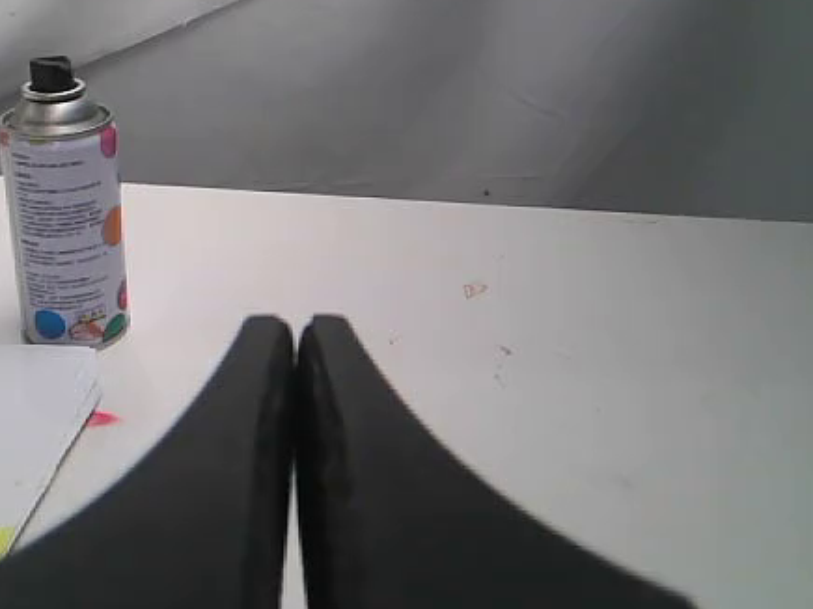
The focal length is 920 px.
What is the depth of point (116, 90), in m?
1.036
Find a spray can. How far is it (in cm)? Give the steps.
Location: (56, 135)
Edges: (53, 56), (71, 343)
Apparent size = √((71 - 53)² + (343 - 56)²) = 288 px
Real size ≈ 15.7 cm
Depth = focal length · real size / apparent size = 920 · 15.7 / 288 = 50.2 cm
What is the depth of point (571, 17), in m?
0.966
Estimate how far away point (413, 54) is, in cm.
98.7
